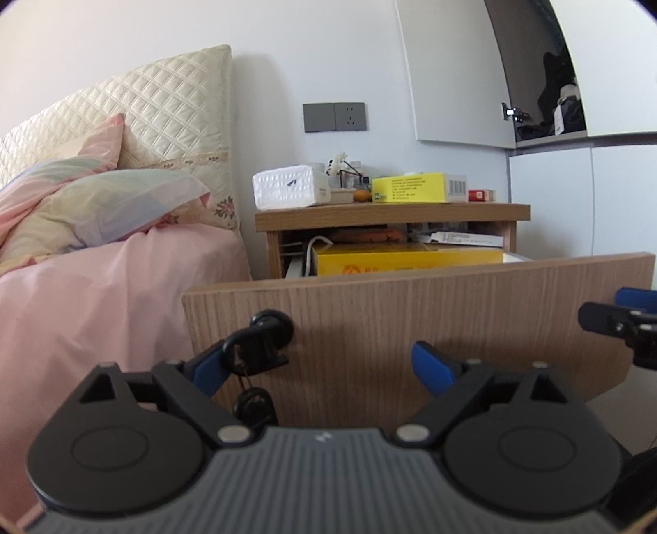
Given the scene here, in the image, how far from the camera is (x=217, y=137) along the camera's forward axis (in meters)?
0.639

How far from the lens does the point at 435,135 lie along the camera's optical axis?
2.515 feet

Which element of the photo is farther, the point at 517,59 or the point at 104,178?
the point at 517,59

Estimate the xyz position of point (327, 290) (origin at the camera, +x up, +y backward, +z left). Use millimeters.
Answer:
(-8, -147, -1)

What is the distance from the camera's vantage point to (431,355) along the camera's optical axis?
0.120 m

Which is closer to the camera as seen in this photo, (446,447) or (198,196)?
(446,447)

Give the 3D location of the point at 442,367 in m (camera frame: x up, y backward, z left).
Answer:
(-0.037, -0.108, -0.045)

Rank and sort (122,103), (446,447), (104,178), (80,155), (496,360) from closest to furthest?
1. (446,447)
2. (496,360)
3. (104,178)
4. (80,155)
5. (122,103)

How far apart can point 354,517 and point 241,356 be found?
0.328 feet

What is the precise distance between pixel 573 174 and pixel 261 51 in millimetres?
904

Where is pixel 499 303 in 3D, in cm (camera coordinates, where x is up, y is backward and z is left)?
(-1.7, -14.8, -9.7)

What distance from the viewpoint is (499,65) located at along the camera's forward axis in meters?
0.700

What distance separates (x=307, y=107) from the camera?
2.444 ft

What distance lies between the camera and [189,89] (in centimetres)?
59.1

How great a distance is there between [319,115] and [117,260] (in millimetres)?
684

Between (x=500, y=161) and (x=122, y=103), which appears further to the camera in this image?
(x=500, y=161)

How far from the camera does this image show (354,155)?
78.9cm

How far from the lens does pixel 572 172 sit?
533 mm

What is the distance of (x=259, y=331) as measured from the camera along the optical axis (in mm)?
133

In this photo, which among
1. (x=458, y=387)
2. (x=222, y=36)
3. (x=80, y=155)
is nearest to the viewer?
(x=458, y=387)

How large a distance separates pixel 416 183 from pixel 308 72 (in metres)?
0.571

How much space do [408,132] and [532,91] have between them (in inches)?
20.70

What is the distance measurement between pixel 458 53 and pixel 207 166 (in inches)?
32.19
